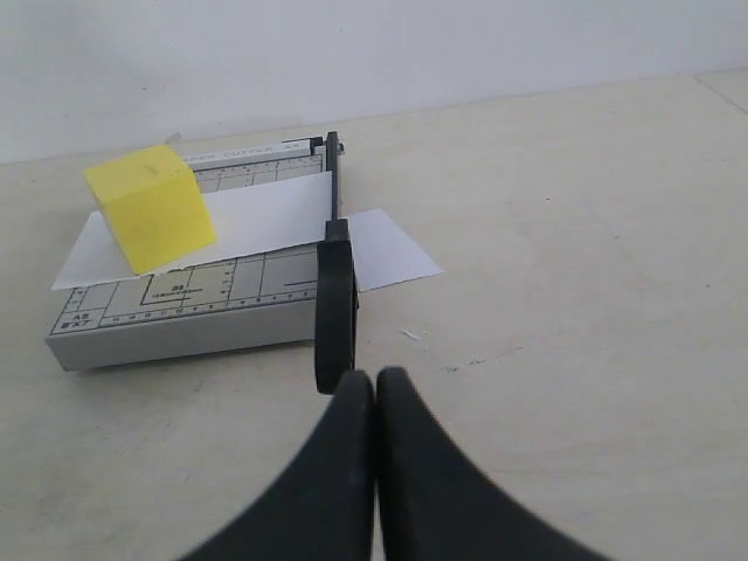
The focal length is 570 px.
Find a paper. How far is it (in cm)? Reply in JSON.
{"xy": [388, 257], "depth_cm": 44.9}
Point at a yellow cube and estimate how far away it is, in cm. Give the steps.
Pixel: (146, 192)
Edge pixels: (130, 153), (175, 258)
Size in the image = √((175 - 130)² + (258 - 153)²) = 114 px
Physical size ≈ 8.3 cm
Distance from the camera = focal length × physical size / size in the image = 570 × 8.3 / 114 = 41.5 cm
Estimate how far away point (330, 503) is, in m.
0.07
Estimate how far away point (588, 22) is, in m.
0.62
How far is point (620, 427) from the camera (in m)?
0.31
